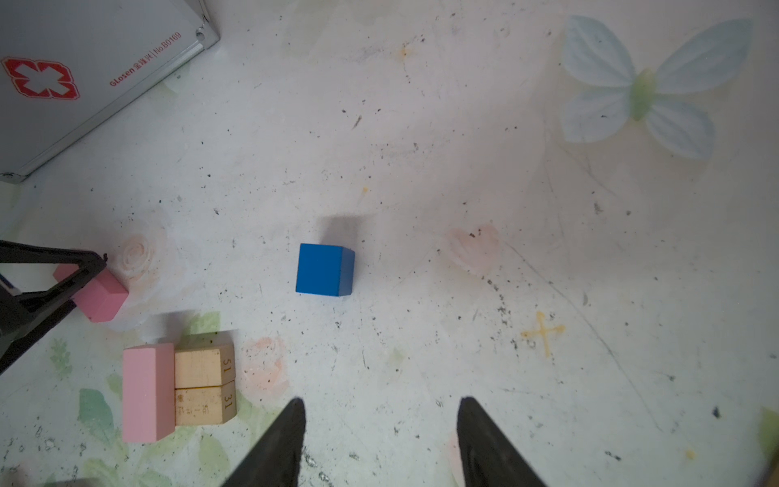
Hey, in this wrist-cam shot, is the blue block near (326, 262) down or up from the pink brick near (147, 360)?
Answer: Up.
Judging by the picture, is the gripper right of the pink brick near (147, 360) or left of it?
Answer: Right.
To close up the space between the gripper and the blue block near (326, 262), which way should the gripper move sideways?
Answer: Left.
